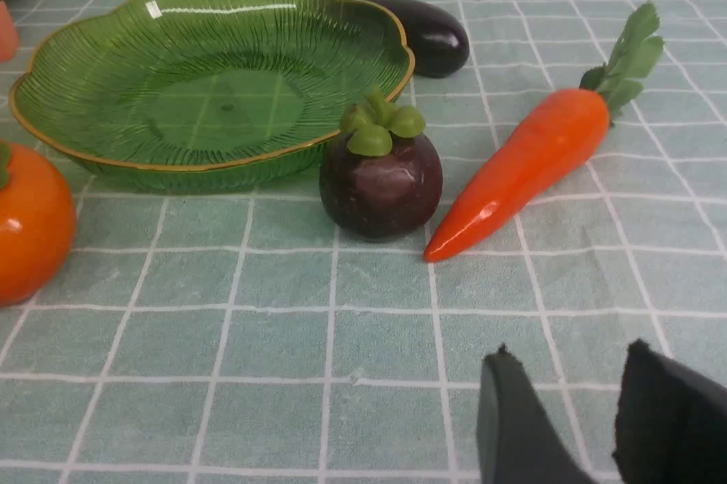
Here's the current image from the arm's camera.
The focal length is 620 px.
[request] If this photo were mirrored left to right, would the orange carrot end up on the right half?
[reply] No.
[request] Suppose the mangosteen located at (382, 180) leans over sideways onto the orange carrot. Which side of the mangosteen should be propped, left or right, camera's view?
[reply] Right.
